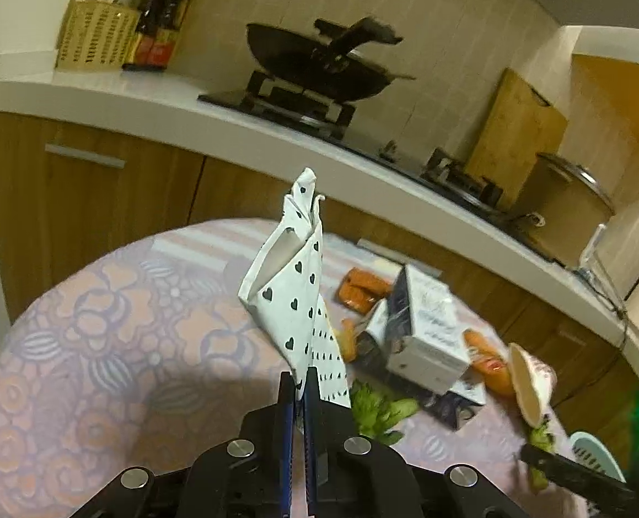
i need the depth for the white heart-printed paper wrapper
Use cm. Tell me briefly.
Answer:
Maybe 11.1cm.
How far is it from pixel [492, 463] over to pixel [231, 257], in cm? Tell me briefly.
Answer:
Roughly 31.7cm.
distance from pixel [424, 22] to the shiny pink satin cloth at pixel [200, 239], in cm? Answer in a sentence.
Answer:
I can't see the shiny pink satin cloth here.
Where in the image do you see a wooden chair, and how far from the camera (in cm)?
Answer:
I don't see any wooden chair in this image.
Where in the image can you see the table?
Answer:
[91, 317]
